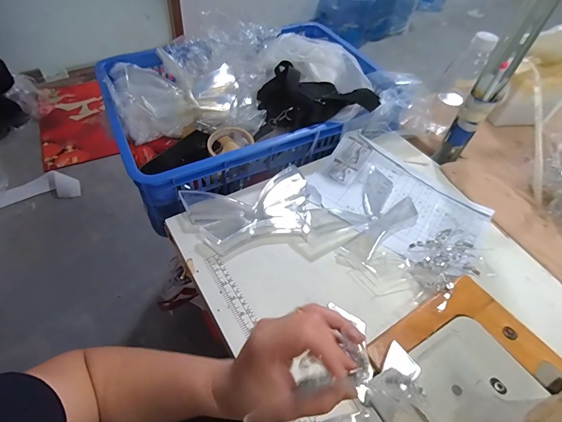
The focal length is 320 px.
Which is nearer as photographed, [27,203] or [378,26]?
[27,203]

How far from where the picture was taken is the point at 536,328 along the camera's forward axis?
453 mm

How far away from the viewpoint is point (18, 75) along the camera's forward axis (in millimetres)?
1610

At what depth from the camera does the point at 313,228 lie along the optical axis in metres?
0.53

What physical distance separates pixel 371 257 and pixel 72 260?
3.779 feet

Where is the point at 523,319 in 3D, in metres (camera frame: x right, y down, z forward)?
(0.316, 0.142, 0.461)

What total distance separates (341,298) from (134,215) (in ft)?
3.39

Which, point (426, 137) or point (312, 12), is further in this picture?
point (312, 12)

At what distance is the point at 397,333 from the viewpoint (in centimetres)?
44.2

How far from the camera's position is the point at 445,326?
0.45 metres

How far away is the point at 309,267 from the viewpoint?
1.639ft

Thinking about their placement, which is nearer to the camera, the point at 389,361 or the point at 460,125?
the point at 389,361

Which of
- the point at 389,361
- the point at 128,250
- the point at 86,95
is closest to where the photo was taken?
the point at 389,361

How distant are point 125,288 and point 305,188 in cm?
89.3

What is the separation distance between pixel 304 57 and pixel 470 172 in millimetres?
409

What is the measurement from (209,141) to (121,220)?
2.758 ft

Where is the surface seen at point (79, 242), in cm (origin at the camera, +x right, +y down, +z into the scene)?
(-79.5, 12.3, 120.7)

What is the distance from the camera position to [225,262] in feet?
1.58

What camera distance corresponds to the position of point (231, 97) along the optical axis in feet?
2.12

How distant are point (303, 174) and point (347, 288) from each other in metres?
0.23

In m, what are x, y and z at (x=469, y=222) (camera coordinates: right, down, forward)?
(0.315, 0.019, 0.585)

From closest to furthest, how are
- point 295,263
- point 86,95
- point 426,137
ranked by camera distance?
point 295,263
point 426,137
point 86,95

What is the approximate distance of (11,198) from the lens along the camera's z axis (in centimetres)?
132.1
